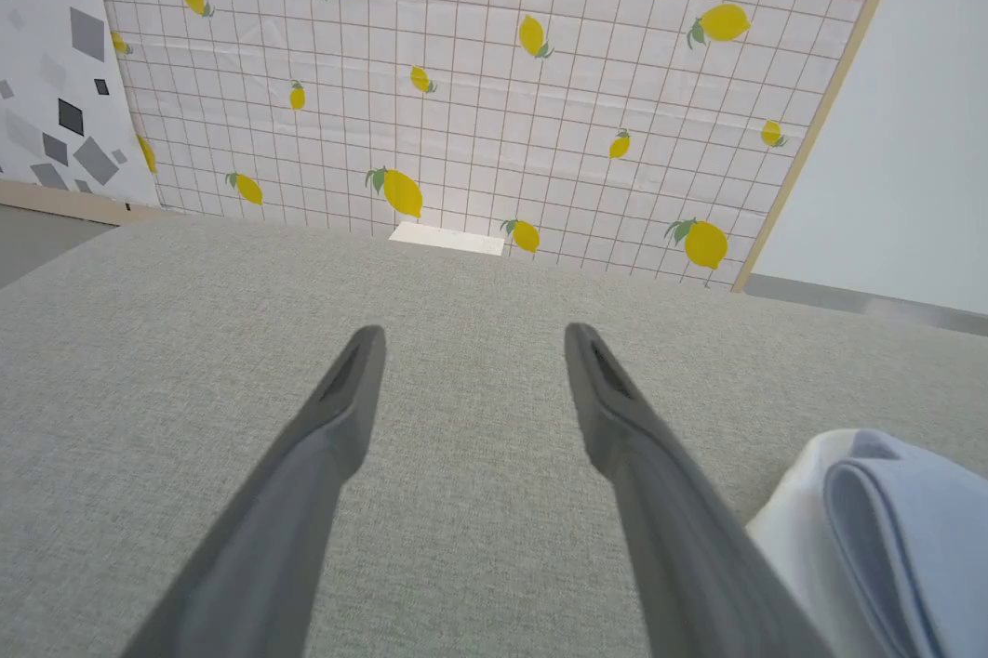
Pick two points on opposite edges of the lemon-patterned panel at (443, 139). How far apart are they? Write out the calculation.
Physical span ≈ 125.7 cm
Edges: (146, 139), (806, 139)
Span in the image = 806 − 146 = 660 px
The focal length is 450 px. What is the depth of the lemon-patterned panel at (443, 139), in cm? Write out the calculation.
Distance from the camera = focal length × physical span ÷ span in the image = 450 × 125.7 ÷ 660 = 85.7 cm
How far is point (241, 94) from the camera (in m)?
0.856
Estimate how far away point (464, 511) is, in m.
0.192
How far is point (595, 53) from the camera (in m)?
0.720
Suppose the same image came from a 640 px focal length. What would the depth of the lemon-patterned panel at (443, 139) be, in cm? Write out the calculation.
Distance from the camera = focal length × physical span ÷ span in the image = 640 × 125.7 ÷ 660 = 121.9 cm
